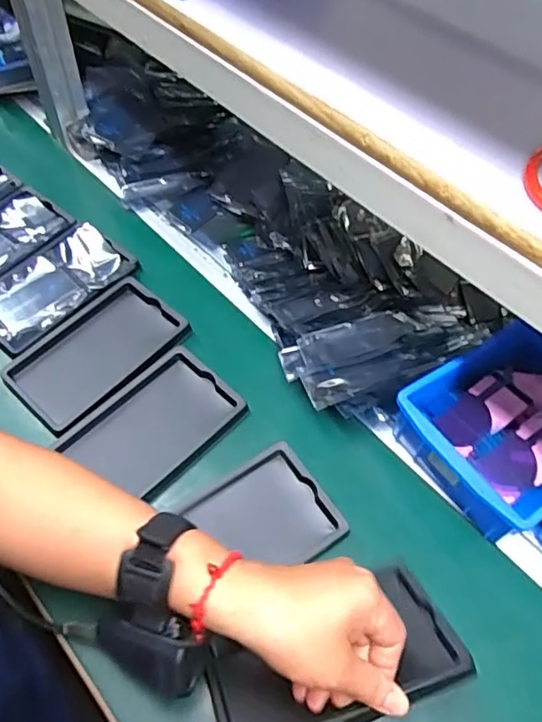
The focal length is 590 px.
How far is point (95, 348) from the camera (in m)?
0.55
